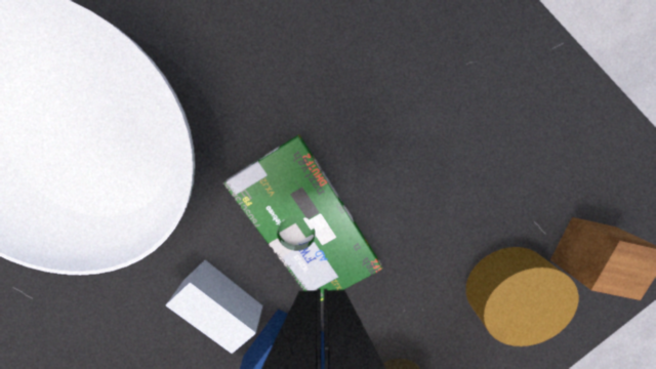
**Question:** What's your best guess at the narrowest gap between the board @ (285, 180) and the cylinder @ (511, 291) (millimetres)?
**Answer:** 58

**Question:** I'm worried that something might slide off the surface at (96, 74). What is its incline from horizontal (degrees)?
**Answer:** 0

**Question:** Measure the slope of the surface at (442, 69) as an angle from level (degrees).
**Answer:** 0

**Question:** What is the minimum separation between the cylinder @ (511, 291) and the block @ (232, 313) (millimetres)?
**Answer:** 129

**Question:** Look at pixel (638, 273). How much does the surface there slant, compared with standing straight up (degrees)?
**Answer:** 90

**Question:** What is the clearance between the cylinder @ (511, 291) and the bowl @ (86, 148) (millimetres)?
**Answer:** 165

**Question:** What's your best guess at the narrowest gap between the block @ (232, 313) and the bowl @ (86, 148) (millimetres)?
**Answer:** 27

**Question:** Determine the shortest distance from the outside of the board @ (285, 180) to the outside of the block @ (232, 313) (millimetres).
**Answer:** 31

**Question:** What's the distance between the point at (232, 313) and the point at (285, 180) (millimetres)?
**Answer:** 79

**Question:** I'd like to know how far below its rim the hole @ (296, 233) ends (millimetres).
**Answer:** 7

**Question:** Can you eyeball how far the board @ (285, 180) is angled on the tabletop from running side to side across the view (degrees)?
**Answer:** 59

